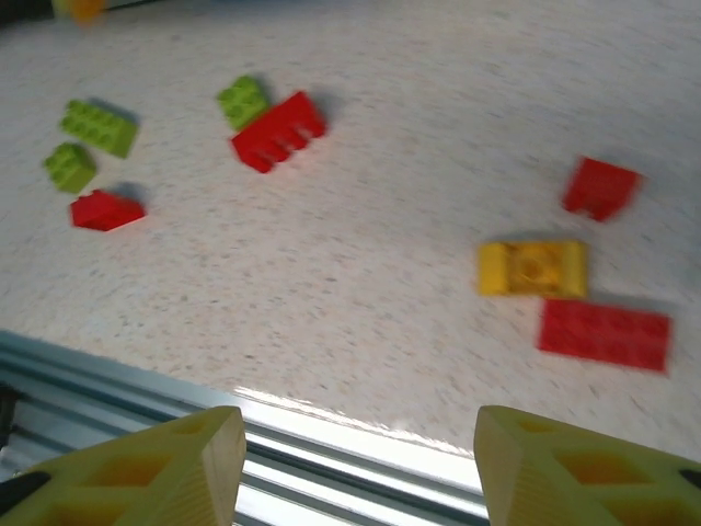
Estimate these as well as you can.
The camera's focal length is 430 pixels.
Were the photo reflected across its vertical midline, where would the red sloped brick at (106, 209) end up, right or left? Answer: right
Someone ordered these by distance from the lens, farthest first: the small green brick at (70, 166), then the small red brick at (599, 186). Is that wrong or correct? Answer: correct
